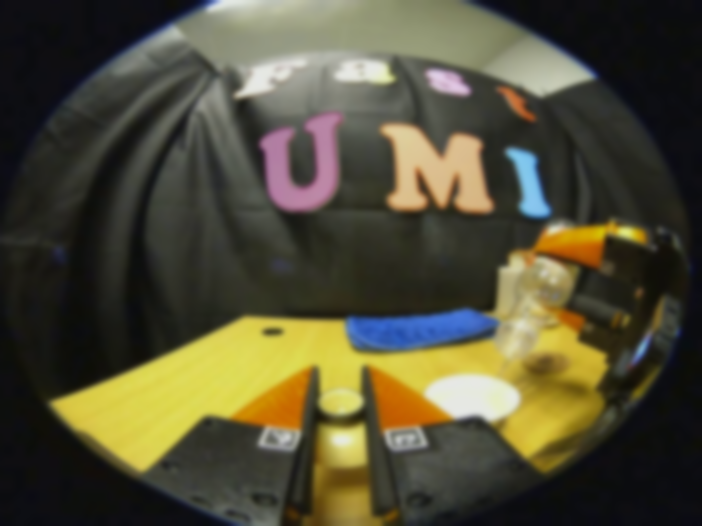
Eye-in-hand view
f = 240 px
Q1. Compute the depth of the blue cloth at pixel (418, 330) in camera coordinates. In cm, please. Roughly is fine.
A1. 44

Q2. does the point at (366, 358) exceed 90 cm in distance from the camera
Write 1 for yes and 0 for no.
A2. 0

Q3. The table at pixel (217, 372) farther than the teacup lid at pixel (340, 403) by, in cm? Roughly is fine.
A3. 16

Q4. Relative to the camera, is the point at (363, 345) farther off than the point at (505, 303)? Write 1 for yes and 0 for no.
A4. 0

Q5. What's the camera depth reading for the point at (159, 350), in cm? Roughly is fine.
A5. 46

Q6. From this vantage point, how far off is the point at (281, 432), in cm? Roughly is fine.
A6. 6

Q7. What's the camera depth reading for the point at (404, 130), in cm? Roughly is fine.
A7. 59

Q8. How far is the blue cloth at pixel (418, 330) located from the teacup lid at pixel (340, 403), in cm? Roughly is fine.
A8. 37

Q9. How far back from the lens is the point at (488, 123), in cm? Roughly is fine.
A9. 59

